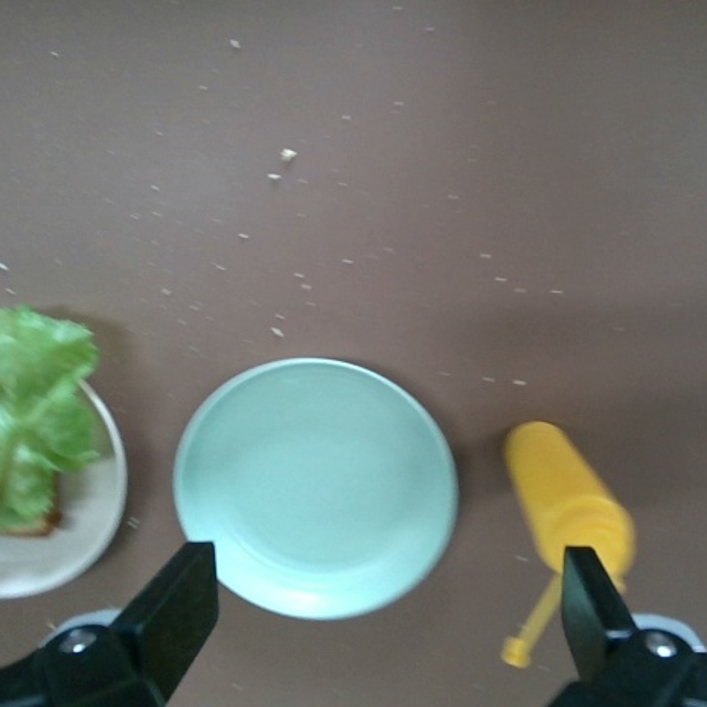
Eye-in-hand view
<question>How far off are the gripper fingertips from the beige plate at pixel (81, 541), in cm? Digits only.</question>
<answer>37.5</answer>
<question>Does the hand's line of travel pass the yellow squeeze bottle at pixel (567, 503) at a distance of 3.7 centimetres or less? Yes or no?</question>
<answer>no</answer>
<question>Would the hand remain short of the lettuce at pixel (3, 412) following a 41 centimetres forward move along its axis? Yes or no?</question>
<answer>no</answer>
<question>Measured only along the gripper's pointing direction, how far away from the fingertips is the yellow squeeze bottle at pixel (567, 503), in cm? Digits only.</question>
<answer>14.1</answer>
